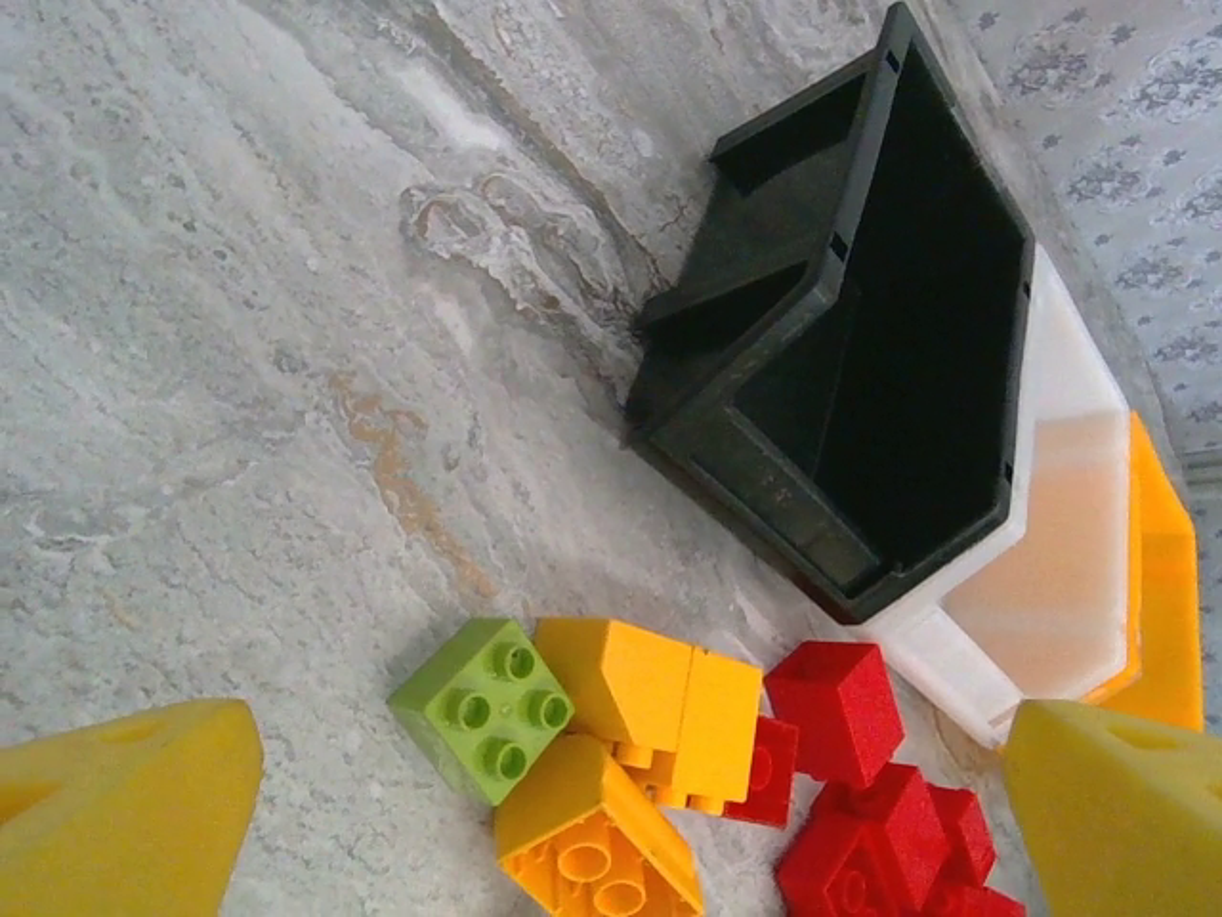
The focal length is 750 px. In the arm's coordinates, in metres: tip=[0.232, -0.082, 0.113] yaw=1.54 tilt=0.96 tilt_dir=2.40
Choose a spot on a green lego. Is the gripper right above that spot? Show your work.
Green lego: at (482, 707)
Spot straight below the gripper: (315, 691)
Offset right in the image ≈ 0.030 m
Offset up in the image ≈ -0.004 m
Image right, in the arm's axes = (cos(yaw), sin(yaw)) = (cos(1.54), sin(1.54)) = (0.031, 1.000)
Image up, in the arm's axes = (-sin(yaw), cos(yaw)) = (-1.000, 0.031)
Move = offset right * image right + offset up * image up = 0.030 * (0.031, 1.000) + (-0.004) * (-1.000, 0.031) = (0.005, 0.030) m
New position = tip + move = (0.232, -0.082) + (0.005, 0.030) = (0.237, -0.052) m
Length of the move = sqrt(0.005^2 + 0.030^2) = 0.030 m
Lined up (within 0.02 m)? 0.030 >= 0.02, so no
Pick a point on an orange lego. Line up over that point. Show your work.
Orange lego: at (621, 673)
Spot straight below the gripper: (315, 691)
Offset right in the image ≈ 0.065 m
Offset up in the image ≈ 0.003 m
Image right, in the arm's axes = (cos(yaw), sin(yaw)) = (cos(1.54), sin(1.54)) = (0.031, 1.000)
Image up, in the arm's axes = (-sin(yaw), cos(yaw)) = (-1.000, 0.031)
Move = offset right * image right + offset up * image up = 0.065 * (0.031, 1.000) + 0.003 * (-1.000, 0.031) = (-0.001, 0.065) m
New position = tip + move = (0.232, -0.082) + (-0.001, 0.065) = (0.231, -0.017) m
Length of the move = sqrt((-0.001)^2 + 0.065^2) = 0.065 m
Lined up to begin with (within 0.02 m)? 0.065 >= 0.02, so no
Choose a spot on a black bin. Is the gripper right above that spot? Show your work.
Black bin: at (825, 390)
Spot straight below the gripper: (315, 691)
Offset right in the image ≈ 0.209 m
Offset up in the image ≈ 0.115 m
Image right, in the arm's axes = (cos(yaw), sin(yaw)) = (cos(1.54), sin(1.54)) = (0.031, 1.000)
Image up, in the arm's axes = (-sin(yaw), cos(yaw)) = (-1.000, 0.031)
Move = offset right * image right + offset up * image up = 0.209 * (0.031, 1.000) + 0.115 * (-1.000, 0.031) = (-0.109, 0.213) m
New position = tip + move = (0.232, -0.082) + (-0.109, 0.213) = (0.123, 0.131) m
Length of the move = sqrt((-0.109)^2 + 0.213^2) = 0.239 m
Lined up (within 0.02 m)? 0.239 >= 0.02, so no
